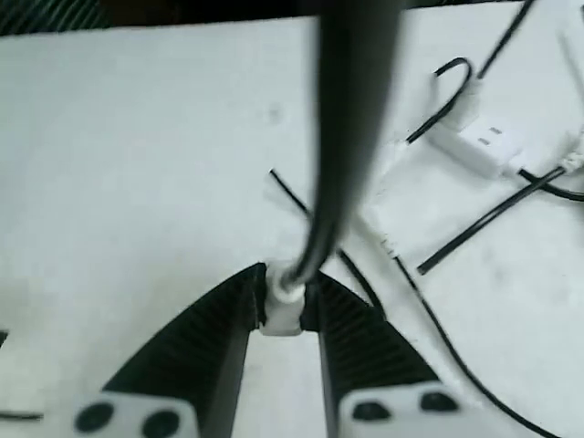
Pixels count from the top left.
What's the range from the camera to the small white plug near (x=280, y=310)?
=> 12.5 cm
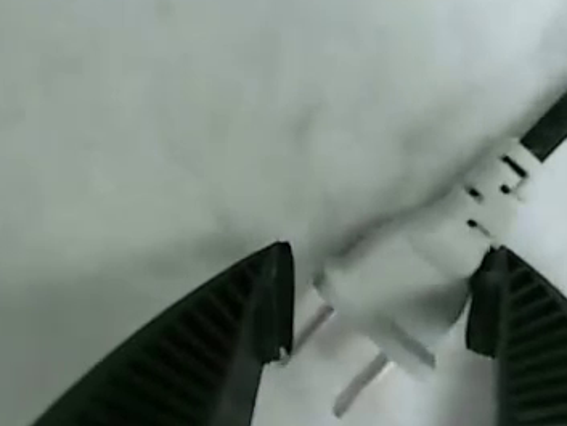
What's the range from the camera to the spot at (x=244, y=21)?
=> 12.2 cm
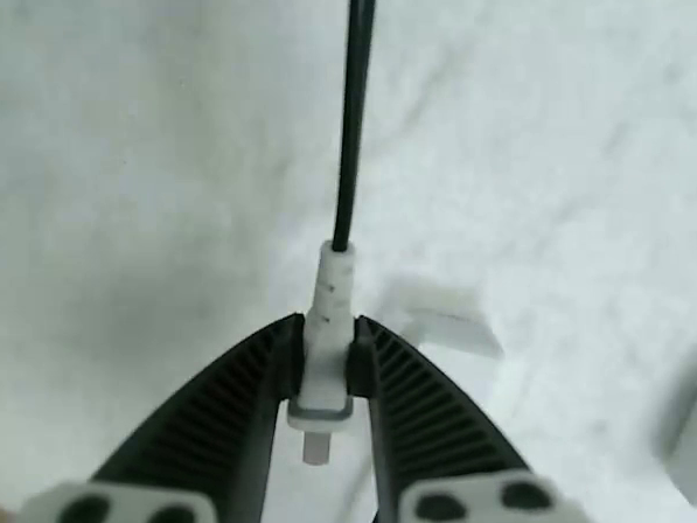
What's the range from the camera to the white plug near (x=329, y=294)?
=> 12.2 cm
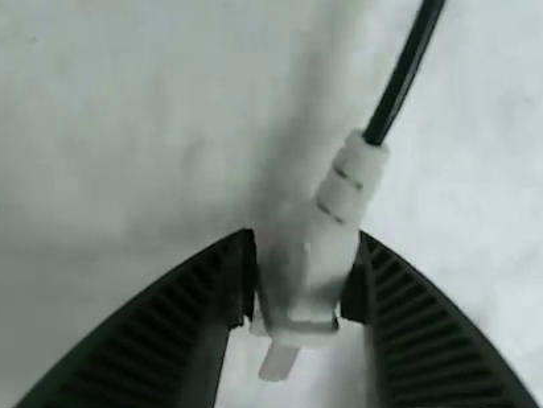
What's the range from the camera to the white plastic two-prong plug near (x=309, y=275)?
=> 11.9 cm
